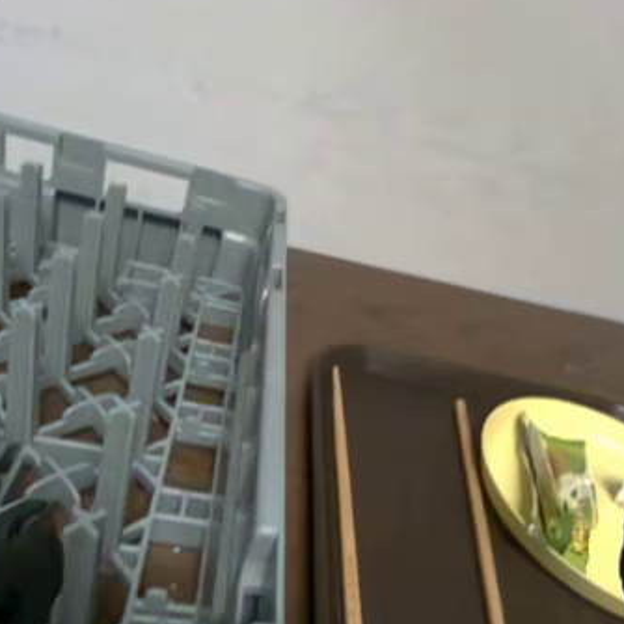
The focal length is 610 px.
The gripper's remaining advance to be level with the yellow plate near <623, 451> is 29 centimetres.
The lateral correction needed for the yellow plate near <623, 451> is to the right.
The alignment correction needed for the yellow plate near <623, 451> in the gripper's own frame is 22 centimetres to the right and 21 centimetres down.
